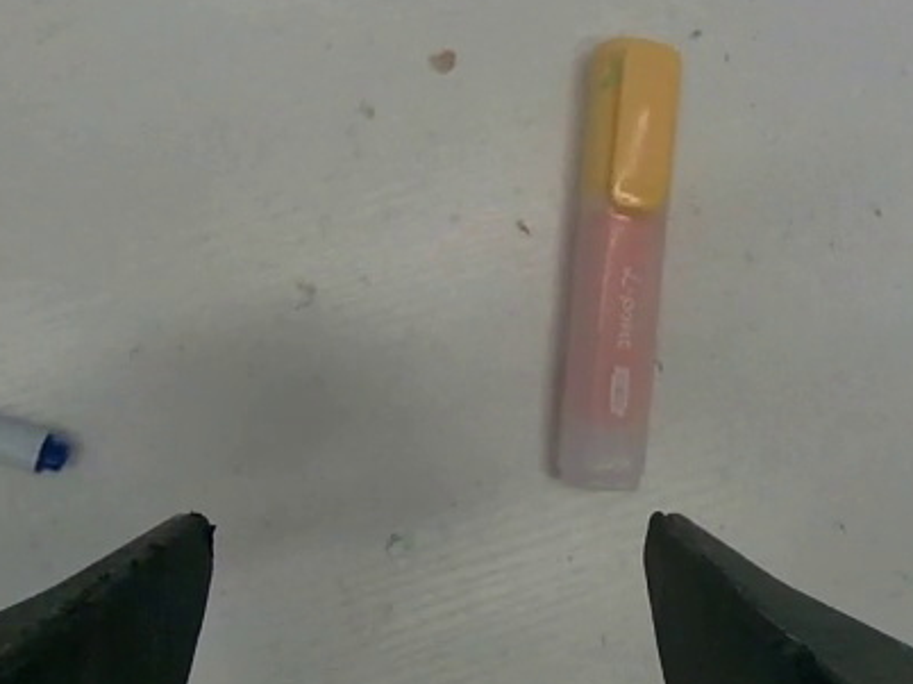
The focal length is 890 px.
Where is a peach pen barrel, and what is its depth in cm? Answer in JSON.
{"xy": [634, 76], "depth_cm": 22.1}
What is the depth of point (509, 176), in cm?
23.3
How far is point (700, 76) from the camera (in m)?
0.242
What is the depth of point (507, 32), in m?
0.230
